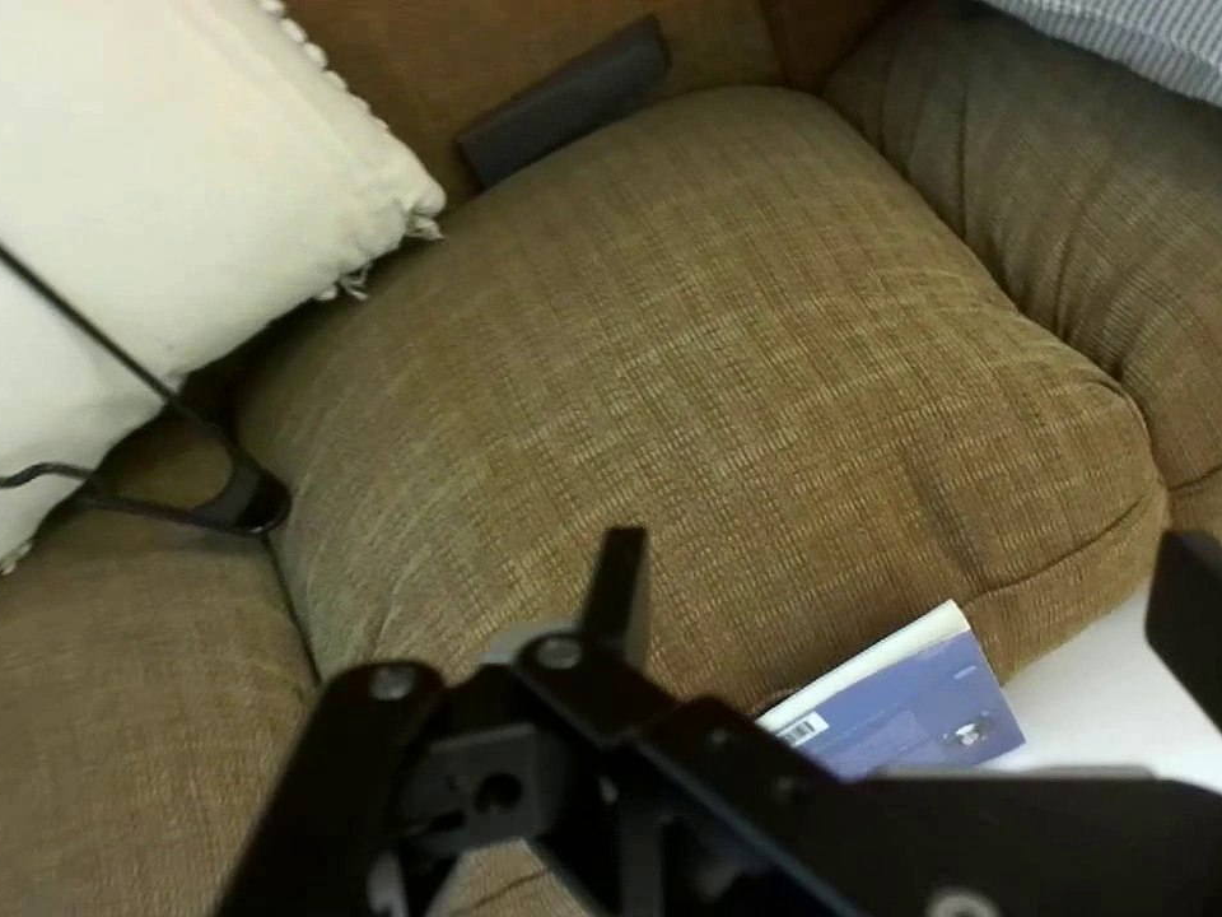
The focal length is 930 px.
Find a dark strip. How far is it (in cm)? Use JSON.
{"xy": [568, 102], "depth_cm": 73.0}
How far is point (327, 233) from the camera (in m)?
0.607
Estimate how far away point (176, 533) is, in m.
0.600
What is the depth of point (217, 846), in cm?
49.0
